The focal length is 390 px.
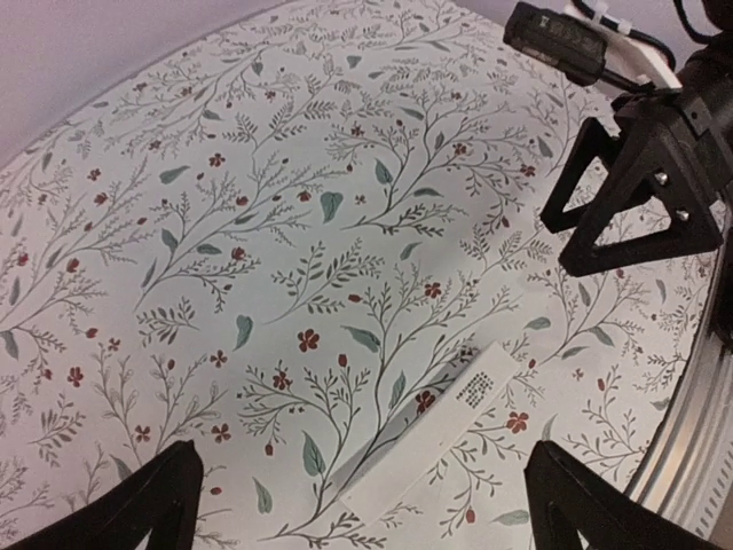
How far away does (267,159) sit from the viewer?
355mm

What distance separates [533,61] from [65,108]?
0.657 meters

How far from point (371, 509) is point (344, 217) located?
0.749ft

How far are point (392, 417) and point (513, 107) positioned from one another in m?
0.378

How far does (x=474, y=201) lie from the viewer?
35.0 cm

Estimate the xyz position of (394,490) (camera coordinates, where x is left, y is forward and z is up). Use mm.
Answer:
(-20, 215, -137)

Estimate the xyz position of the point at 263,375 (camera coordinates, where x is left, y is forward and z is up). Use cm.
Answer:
(7.1, 26.7, -7.6)

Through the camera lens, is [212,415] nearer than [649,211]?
Yes

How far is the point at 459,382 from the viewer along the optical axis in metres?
0.248

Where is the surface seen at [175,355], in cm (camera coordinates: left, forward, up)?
(14.1, 26.7, -6.5)

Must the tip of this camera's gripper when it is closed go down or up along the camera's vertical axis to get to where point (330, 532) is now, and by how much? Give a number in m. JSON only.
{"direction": "down", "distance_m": 0.123}

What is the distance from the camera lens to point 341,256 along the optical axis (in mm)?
314

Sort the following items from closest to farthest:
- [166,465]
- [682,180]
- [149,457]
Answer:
[166,465] < [682,180] < [149,457]

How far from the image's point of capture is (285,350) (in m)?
0.277

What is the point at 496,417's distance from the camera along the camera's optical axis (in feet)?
0.865

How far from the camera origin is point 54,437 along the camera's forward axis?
22.5 cm

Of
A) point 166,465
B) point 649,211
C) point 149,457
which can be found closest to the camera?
point 166,465

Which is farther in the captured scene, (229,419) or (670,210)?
(229,419)

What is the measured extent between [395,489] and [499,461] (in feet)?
0.281

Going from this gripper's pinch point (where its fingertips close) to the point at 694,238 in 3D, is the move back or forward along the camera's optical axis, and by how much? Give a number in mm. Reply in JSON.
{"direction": "forward", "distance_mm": 39}

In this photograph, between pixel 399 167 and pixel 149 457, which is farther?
pixel 399 167

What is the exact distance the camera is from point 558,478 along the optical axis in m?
0.076

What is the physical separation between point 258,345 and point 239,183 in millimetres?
153

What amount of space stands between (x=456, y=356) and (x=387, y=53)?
38.5 cm

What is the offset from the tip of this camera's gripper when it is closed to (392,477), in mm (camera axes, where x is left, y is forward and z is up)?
(-18, 127, -76)

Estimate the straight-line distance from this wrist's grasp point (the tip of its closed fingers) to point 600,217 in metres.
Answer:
0.145

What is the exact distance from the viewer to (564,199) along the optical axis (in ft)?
0.740
